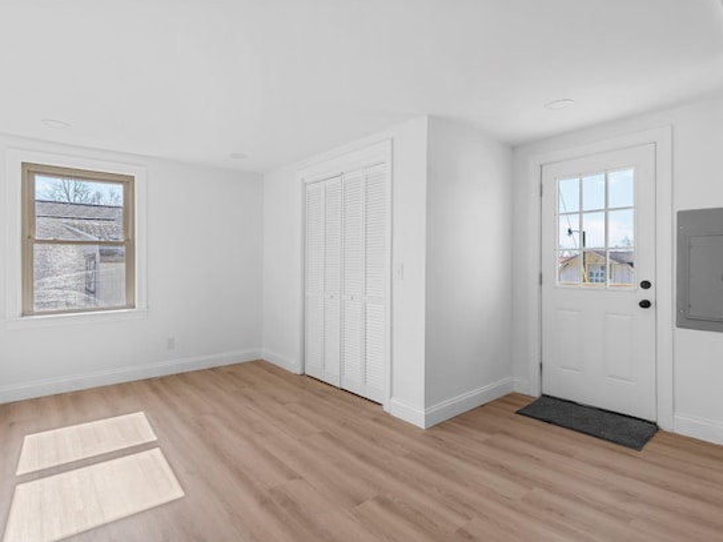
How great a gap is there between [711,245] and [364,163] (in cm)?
268

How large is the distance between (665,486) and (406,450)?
148 cm

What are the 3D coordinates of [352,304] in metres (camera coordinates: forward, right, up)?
(4.02, -0.10, -0.33)

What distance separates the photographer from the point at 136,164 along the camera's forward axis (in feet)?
14.1

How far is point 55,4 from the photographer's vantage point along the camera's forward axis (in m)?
1.78

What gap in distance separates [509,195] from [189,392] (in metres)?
3.66

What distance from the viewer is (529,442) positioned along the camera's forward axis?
300 cm

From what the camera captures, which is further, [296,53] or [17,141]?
[17,141]

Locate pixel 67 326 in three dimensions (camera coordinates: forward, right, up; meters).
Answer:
(3.88, -2.88, -0.55)

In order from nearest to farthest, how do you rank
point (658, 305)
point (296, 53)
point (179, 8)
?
point (179, 8) → point (296, 53) → point (658, 305)

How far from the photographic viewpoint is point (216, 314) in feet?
16.1

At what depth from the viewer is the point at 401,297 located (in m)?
3.44

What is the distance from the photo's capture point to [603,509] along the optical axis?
2222mm

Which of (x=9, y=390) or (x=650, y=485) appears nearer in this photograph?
(x=650, y=485)

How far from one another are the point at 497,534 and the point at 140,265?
4.05m

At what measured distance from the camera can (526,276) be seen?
160 inches

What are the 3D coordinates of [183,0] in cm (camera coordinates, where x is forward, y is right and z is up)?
(179, -79, 119)

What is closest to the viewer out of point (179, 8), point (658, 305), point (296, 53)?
point (179, 8)

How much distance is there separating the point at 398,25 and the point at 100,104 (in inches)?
88.7

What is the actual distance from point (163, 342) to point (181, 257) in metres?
0.98

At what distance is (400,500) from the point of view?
2.24 metres

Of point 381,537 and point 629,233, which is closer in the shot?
point 381,537

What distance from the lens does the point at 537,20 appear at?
2.00 m
